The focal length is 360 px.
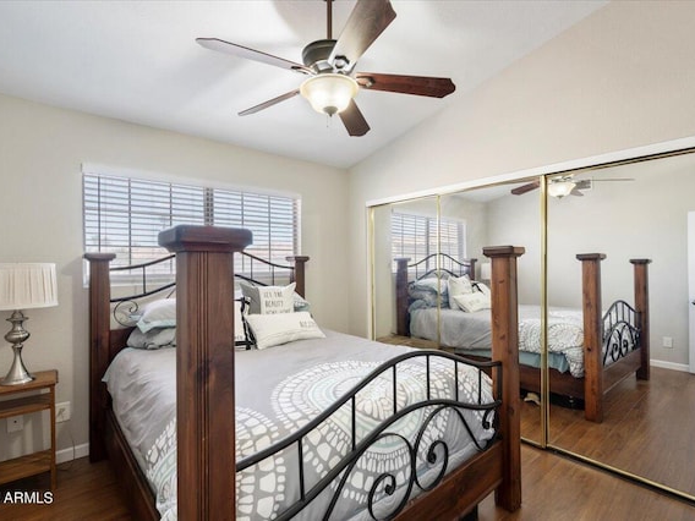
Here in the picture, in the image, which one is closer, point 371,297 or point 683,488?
point 683,488

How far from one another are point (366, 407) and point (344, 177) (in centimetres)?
313

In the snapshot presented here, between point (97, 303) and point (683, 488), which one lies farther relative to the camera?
point (97, 303)

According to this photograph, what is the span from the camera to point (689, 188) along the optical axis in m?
1.96

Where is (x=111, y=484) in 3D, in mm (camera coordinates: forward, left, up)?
(2236, 1430, -1365)

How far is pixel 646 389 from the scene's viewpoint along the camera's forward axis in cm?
227

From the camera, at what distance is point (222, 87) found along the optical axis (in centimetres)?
245

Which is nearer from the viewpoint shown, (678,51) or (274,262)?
(678,51)

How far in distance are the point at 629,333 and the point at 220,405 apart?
2675 mm

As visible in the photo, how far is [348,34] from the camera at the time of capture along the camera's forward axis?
1.45 metres

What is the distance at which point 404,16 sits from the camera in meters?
2.06

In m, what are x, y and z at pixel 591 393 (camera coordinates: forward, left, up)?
(2.47, -1.70, -0.92)

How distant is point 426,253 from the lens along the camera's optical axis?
3.34 meters

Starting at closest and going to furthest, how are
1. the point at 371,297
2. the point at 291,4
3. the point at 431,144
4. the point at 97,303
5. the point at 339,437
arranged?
the point at 339,437, the point at 291,4, the point at 97,303, the point at 431,144, the point at 371,297

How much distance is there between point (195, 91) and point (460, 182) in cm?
211

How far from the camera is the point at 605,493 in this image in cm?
204

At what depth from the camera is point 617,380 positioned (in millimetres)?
2411

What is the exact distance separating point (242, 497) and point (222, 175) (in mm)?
2719

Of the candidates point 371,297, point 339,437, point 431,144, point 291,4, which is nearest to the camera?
point 339,437

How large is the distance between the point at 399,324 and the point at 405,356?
2.16 m

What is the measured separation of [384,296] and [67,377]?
2.63 metres

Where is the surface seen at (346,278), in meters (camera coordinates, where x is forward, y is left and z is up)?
(4.09, 0.00, -0.20)

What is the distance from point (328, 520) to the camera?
116 cm
